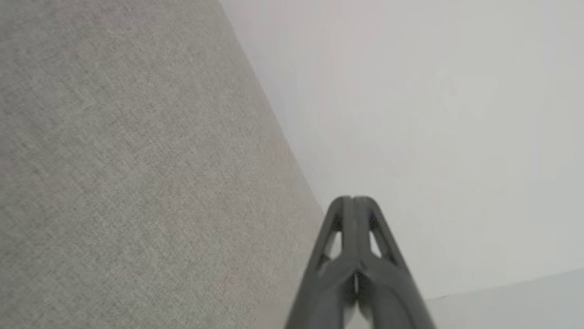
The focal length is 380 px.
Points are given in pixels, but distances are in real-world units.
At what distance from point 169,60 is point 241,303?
179 mm

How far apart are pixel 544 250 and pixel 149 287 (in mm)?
716

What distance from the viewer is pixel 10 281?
16.3cm

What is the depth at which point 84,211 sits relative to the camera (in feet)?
0.64

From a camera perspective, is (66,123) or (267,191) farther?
(267,191)

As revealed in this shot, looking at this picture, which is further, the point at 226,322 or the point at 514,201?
the point at 514,201

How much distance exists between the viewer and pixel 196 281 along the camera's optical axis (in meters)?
0.24

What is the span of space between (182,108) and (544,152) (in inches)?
21.51

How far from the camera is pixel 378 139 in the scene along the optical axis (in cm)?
62.2

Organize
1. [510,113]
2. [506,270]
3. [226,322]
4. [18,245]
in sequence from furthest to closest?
1. [506,270]
2. [510,113]
3. [226,322]
4. [18,245]

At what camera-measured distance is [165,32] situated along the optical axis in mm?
292

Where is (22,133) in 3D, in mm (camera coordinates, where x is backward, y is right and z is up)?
(-179, -115, 14)

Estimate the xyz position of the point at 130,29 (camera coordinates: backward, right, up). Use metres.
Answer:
(-0.256, -0.103, 0.086)

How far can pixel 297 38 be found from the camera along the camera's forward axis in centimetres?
55.3

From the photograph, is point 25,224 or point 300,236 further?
point 300,236

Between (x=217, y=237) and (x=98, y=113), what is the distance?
0.11m

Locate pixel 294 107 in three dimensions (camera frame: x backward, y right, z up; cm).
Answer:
(-62.3, 0.4, 9.2)

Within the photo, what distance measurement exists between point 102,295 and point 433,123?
512 mm

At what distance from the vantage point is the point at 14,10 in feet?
0.62

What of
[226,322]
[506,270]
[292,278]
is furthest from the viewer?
[506,270]

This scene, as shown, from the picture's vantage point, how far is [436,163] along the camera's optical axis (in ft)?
2.03

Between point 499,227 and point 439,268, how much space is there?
16.3 cm

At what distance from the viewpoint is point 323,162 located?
676mm
